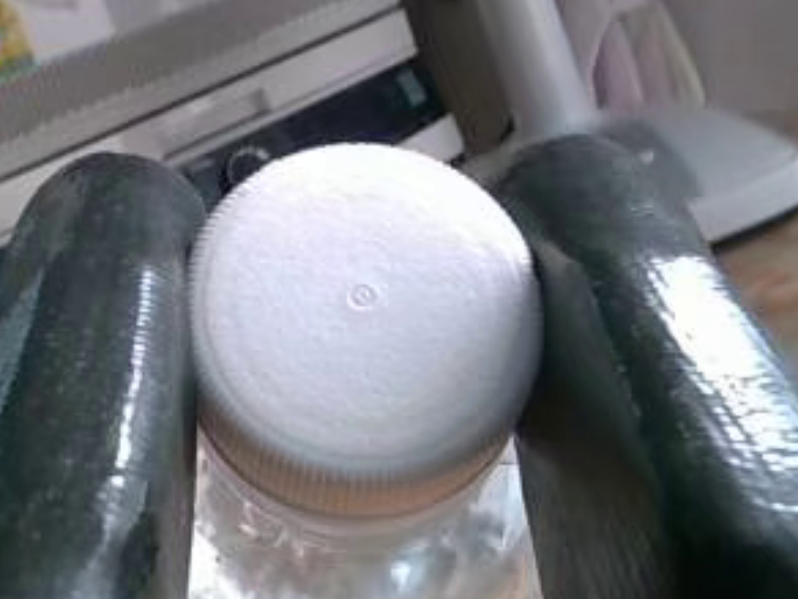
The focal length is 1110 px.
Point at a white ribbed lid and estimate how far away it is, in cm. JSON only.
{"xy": [364, 291], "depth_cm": 8.4}
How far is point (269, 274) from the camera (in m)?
0.085
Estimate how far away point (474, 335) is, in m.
0.081
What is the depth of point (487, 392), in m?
0.079
